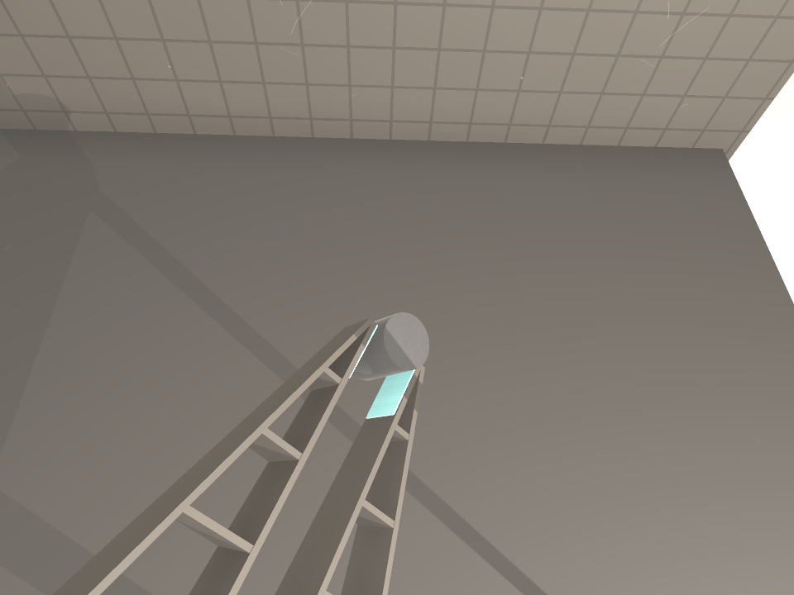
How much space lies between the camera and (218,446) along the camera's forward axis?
16.4 centimetres

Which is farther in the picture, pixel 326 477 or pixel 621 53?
pixel 621 53

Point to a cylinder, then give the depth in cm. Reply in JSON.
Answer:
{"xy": [394, 348], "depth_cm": 19.0}

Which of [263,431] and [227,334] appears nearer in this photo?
[263,431]

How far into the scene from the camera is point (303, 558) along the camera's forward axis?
0.171 m

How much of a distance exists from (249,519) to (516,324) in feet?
0.735

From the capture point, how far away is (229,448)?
0.155 m

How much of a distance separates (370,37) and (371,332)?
244 millimetres

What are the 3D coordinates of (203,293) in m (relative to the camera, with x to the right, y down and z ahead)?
(-0.122, -0.002, 0.346)

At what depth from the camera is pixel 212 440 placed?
297 millimetres

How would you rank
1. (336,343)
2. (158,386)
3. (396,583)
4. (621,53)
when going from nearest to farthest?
1. (336,343)
2. (396,583)
3. (158,386)
4. (621,53)

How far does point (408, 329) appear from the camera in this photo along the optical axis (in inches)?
7.74

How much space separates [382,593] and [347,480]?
1.38 inches

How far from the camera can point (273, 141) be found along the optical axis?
422mm

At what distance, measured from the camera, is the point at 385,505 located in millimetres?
184

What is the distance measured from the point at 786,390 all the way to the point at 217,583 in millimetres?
333

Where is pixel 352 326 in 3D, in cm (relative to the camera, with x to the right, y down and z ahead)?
(-1.6, 1.1, 19.8)

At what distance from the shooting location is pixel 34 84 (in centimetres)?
38.5
